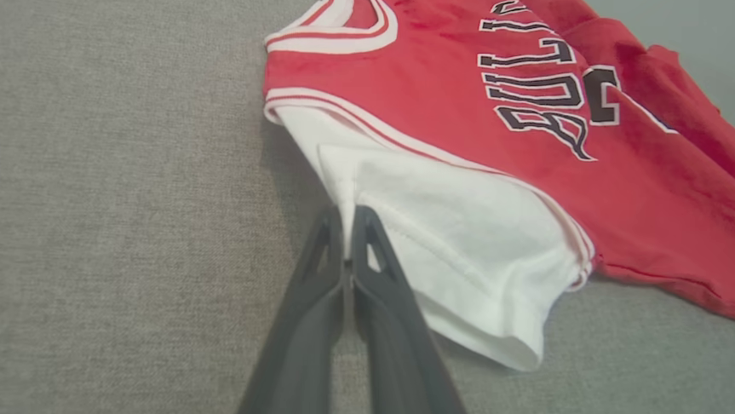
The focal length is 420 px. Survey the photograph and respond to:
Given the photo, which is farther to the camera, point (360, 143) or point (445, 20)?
point (445, 20)

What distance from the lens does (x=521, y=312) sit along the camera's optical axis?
162mm

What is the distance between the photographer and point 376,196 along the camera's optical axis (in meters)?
0.14

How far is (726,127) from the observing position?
0.905 ft

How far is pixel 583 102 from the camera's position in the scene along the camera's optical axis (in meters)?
0.26

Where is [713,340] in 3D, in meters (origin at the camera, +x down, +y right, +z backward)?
(0.069, 0.178, -0.216)

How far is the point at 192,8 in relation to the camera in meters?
0.24

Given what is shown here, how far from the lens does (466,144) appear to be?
0.735 feet

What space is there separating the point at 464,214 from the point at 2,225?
16.1cm

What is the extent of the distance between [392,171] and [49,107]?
14.7 cm

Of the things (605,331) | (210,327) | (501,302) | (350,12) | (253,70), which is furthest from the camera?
(350,12)

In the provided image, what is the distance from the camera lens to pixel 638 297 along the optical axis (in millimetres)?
212

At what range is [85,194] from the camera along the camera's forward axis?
15.1 cm

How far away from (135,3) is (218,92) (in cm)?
8.6

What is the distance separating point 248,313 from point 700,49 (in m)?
1.15

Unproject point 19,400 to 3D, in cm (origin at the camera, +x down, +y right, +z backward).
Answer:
(5.6, -10.0, -11.6)

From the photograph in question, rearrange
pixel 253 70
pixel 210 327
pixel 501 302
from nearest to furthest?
pixel 210 327, pixel 501 302, pixel 253 70

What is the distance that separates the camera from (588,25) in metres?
0.29

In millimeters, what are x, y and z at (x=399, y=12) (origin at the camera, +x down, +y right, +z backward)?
(-142, 23, -299)

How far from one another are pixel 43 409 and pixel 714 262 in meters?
0.31

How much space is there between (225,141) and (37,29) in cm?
11.3

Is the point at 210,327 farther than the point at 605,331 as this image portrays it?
No
